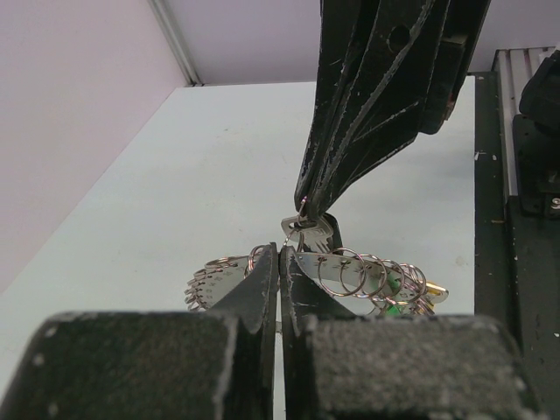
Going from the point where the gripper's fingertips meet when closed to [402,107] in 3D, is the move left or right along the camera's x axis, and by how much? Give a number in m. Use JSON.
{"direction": "right", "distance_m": 0.062}

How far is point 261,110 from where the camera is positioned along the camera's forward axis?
2.399 feet

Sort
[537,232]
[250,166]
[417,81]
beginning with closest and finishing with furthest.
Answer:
[417,81] < [537,232] < [250,166]

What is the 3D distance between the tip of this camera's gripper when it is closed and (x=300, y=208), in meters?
0.03

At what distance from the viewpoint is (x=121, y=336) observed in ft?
0.11

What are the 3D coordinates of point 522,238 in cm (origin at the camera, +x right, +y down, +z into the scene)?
(28.9, 3.1, 40.7)

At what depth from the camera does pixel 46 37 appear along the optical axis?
23.62 inches

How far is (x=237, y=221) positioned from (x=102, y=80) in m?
0.45

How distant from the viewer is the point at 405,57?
5.98 inches

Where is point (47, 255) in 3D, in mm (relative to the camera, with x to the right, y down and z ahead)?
(-420, 76, 605)

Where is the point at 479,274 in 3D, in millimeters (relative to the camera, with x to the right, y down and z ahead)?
(231, 73, 399)

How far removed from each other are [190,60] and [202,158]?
38.4 cm

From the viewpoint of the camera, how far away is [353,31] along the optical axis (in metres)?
0.14

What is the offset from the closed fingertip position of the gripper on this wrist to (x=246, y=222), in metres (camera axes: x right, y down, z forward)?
(-0.056, -0.002, 0.391)

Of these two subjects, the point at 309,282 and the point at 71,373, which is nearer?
the point at 71,373

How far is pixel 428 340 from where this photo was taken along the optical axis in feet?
0.11

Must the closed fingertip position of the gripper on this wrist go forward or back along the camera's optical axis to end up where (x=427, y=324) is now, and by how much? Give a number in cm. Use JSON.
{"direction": "back", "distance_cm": 11.5}

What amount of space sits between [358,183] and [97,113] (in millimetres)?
554

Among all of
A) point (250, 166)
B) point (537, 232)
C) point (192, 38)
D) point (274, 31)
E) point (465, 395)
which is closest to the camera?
point (465, 395)

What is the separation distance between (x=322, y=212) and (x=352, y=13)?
0.283ft

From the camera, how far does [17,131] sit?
0.57m

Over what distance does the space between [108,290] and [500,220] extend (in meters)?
0.57

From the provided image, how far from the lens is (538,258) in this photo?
15.22 inches

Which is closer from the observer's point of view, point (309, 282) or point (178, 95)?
point (309, 282)

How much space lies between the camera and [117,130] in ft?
2.48

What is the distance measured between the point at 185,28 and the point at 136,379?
3.151ft

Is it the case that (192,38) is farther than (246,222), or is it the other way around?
(192,38)
